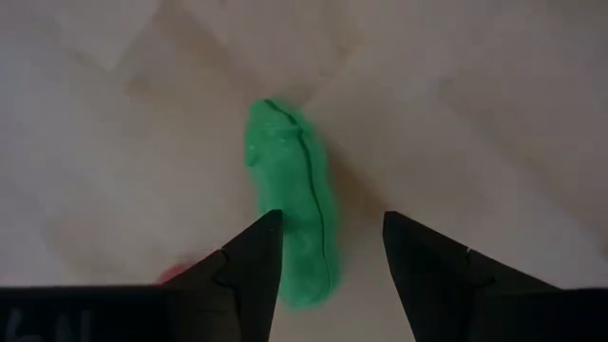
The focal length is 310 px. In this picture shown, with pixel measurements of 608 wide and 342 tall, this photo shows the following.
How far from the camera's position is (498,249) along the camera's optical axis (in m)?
0.131

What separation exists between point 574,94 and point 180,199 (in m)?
0.174

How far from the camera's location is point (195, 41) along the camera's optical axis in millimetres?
137

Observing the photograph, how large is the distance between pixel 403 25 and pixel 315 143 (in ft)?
0.197

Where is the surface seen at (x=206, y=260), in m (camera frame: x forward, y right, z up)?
(0.068, -0.022, -0.019)

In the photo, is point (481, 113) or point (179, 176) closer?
point (481, 113)

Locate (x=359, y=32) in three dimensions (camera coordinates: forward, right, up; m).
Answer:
(0.127, 0.022, 0.059)

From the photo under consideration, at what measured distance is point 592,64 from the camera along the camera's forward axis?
117 mm

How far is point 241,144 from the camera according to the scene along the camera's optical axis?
0.141 m

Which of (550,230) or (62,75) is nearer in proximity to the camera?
(550,230)

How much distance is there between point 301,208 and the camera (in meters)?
0.116

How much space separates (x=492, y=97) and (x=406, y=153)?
0.133 ft

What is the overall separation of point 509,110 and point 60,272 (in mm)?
233

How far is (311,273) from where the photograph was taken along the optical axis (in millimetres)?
120

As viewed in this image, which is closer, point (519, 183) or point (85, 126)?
point (519, 183)

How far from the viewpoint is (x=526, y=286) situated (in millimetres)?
57

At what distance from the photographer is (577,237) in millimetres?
126

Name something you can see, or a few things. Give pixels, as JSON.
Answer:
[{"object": "long green vegetable", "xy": [289, 228]}]
